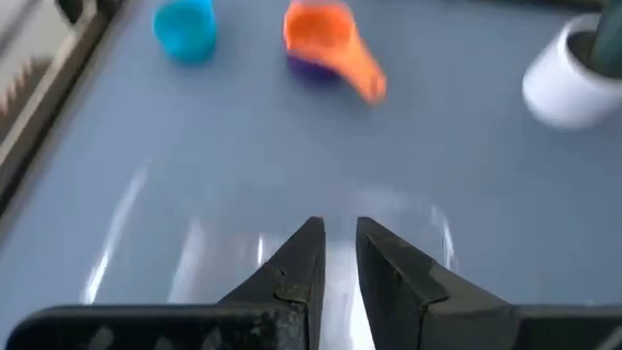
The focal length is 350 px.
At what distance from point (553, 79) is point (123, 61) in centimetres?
50.3

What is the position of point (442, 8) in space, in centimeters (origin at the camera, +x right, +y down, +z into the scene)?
(18.3, -23.3, 48.8)

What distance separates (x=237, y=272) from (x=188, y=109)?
196mm

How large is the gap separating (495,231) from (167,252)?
13.05 inches

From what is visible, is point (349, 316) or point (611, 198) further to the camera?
point (611, 198)

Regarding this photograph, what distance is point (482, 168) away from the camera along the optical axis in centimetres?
39.2

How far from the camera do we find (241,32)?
0.456 m

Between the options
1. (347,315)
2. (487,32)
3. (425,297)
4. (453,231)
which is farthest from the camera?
(487,32)

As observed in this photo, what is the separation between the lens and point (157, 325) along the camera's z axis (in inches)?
1.39

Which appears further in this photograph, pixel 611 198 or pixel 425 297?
pixel 611 198

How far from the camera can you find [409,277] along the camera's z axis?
68mm

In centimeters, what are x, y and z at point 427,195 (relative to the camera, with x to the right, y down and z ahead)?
(12.3, 2.2, 37.6)

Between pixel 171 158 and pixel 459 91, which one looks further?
pixel 459 91

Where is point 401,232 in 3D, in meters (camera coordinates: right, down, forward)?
(0.091, 0.059, 0.360)

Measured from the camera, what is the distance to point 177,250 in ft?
1.128

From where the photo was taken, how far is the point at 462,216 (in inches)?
14.54

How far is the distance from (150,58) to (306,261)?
0.441 m

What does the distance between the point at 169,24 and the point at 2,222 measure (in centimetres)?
28.1

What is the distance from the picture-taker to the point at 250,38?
17.81 inches

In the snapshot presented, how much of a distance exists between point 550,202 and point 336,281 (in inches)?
9.78

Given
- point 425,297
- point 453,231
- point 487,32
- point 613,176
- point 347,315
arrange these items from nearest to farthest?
1. point 425,297
2. point 347,315
3. point 453,231
4. point 613,176
5. point 487,32

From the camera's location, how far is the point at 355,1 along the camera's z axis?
48.6cm

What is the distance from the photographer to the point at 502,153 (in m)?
0.401
